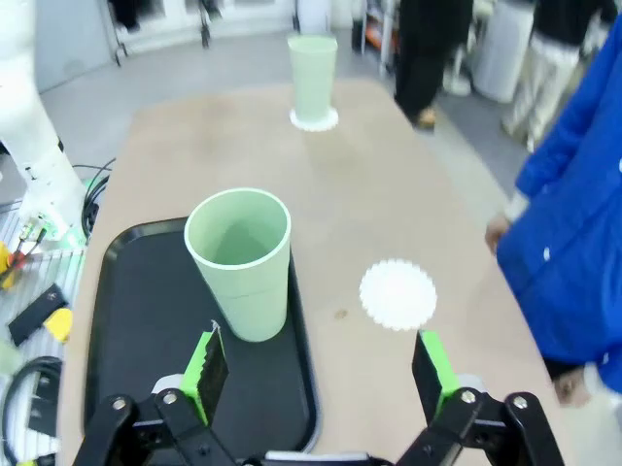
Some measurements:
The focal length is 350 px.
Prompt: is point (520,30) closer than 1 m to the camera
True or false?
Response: false

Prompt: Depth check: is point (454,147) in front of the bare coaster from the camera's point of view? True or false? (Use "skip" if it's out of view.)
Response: false

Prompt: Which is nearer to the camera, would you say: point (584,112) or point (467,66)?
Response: Point (584,112) is closer.

